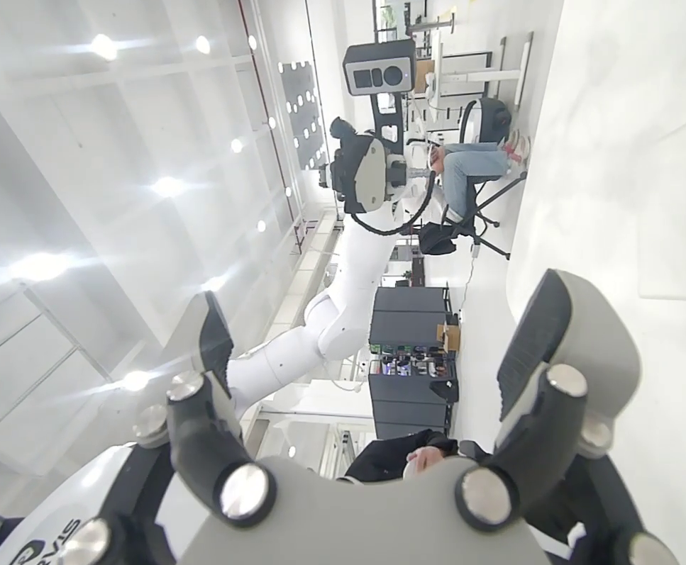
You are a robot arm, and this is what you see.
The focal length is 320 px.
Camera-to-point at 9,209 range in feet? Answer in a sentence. The depth is 10.8 ft.
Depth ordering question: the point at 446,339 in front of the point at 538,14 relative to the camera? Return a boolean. false
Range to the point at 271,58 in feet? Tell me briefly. Approximately 18.7 ft.
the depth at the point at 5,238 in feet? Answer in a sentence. It's 10.8 ft away.
